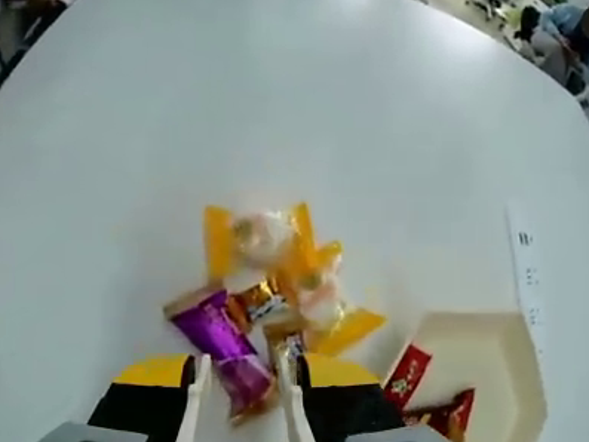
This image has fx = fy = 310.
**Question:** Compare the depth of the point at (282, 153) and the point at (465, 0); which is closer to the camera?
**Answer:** point at (282, 153)

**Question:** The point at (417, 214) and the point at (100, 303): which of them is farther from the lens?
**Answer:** point at (417, 214)

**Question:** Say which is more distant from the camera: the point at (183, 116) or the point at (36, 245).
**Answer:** point at (183, 116)

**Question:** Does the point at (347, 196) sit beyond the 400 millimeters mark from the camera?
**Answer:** no

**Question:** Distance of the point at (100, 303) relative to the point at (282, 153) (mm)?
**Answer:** 176

